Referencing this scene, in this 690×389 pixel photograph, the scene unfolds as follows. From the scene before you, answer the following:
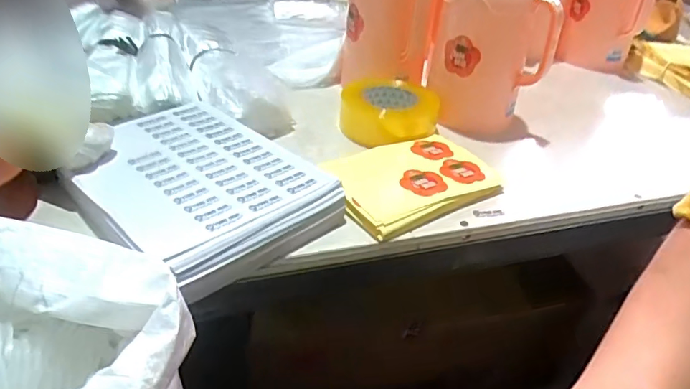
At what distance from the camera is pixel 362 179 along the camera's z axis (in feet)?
2.111

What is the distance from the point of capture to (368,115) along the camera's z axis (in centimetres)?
70.6

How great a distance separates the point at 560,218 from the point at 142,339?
0.477 metres

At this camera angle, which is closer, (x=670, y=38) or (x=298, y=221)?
(x=298, y=221)

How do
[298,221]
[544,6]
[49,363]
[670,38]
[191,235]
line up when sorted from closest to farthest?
[49,363], [191,235], [298,221], [544,6], [670,38]

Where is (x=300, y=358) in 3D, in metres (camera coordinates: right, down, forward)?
(-0.068, 0.247, 0.765)

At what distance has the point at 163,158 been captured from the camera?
563 mm

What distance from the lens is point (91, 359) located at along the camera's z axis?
1.303ft

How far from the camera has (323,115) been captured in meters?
0.795

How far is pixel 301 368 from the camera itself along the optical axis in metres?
0.773

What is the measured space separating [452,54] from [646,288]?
444 mm

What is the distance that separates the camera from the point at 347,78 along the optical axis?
0.913 m

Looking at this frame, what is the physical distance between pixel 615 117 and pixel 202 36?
72.9 centimetres

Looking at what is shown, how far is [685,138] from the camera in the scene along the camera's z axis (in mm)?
889

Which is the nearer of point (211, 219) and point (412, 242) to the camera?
point (211, 219)

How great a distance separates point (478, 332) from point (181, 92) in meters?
0.586

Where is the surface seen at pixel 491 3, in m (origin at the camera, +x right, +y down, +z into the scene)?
(0.194, -0.252, 0.671)

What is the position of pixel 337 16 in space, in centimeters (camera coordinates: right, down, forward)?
(-1.6, -38.8, 111.1)

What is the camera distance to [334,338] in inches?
30.31

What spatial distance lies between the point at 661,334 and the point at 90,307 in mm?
376

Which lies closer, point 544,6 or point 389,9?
point 544,6

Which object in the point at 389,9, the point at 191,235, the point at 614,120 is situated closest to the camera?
the point at 191,235

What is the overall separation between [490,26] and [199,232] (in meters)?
0.503
